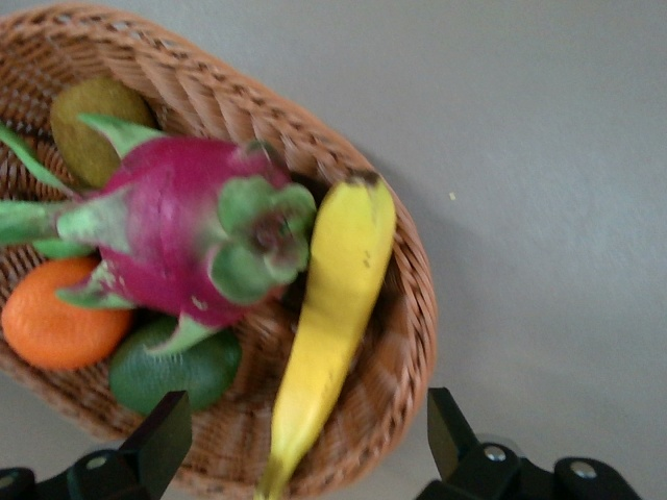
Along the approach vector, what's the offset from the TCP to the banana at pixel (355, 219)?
The banana is 0.5 inches ahead.
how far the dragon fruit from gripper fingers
My estimate: 3.3 inches.
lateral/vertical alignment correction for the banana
Adjust 0.8 inches to the right and 2.8 inches up.
